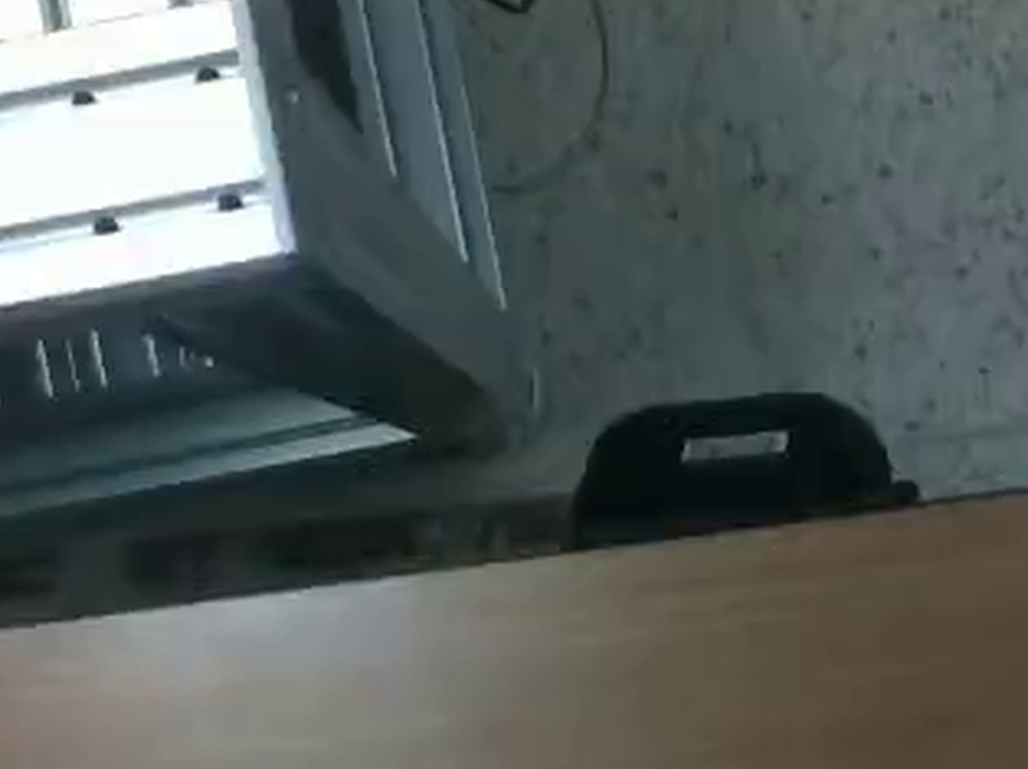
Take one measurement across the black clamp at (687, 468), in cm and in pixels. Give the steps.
Real size ~ 12.6 cm
Opposite edges: (582, 483), (880, 442)
Apparent size = sqrt((880 - 582)**2 + (483 - 442)**2) = 301 px
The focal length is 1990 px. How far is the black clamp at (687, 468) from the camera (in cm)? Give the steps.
Distance = focal length * real size / apparent size = 1990 * 12.6 / 301 = 83.3 cm
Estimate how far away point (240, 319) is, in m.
0.52
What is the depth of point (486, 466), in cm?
121.4
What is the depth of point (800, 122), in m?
1.20
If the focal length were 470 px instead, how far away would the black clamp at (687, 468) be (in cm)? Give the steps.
Distance = focal length * real size / apparent size = 470 * 12.6 / 301 = 19.7 cm
